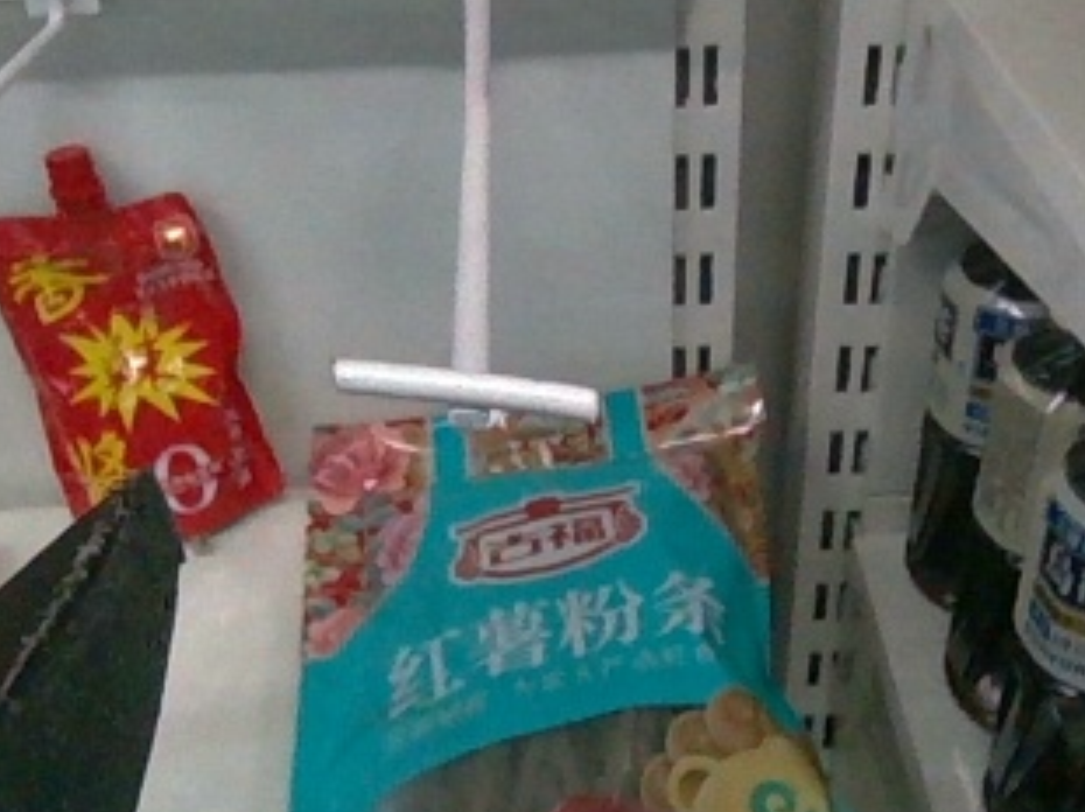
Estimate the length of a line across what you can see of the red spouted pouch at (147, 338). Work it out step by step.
True size: about 8.6 cm
Edges: (33, 381), (233, 306)
Size in pixels = sqrt((233 - 33)^2 + (381 - 306)^2) = 214 px
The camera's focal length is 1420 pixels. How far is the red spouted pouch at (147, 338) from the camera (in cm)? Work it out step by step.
Distance = focal length * true size / size in pixels = 1420 * 8.6 / 214 = 57.1 cm
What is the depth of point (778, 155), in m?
0.613
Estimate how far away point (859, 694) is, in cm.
67.2
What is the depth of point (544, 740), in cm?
45.2
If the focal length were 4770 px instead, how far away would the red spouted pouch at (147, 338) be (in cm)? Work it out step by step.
Distance = focal length * true size / size in pixels = 4770 * 8.6 / 214 = 191.7 cm
